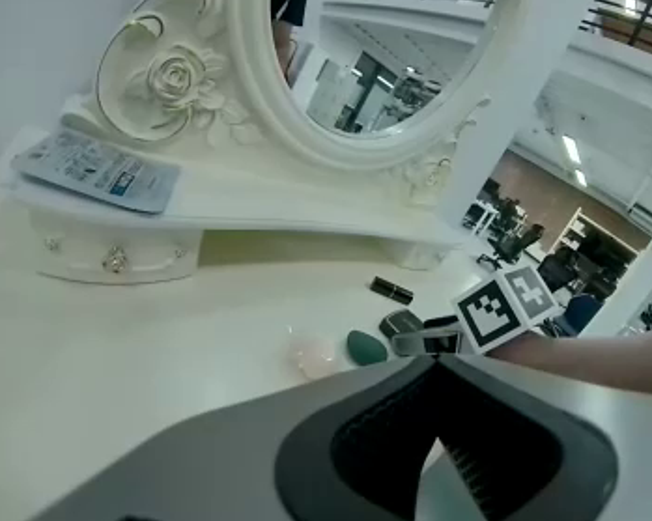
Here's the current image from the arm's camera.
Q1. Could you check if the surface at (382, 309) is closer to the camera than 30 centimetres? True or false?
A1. false

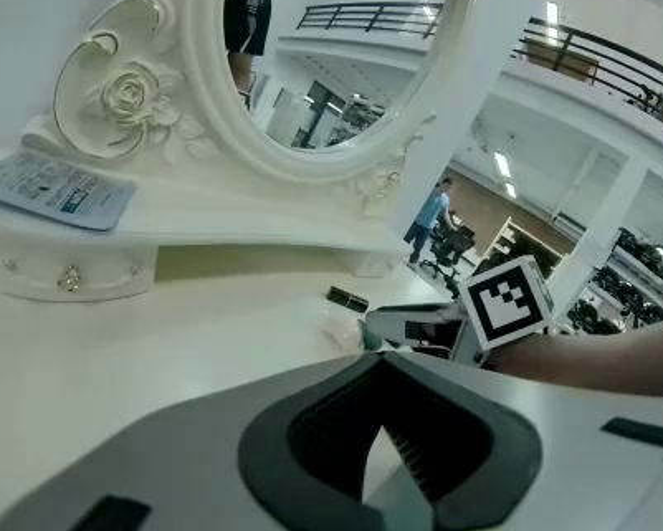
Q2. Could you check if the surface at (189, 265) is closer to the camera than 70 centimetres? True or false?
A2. true

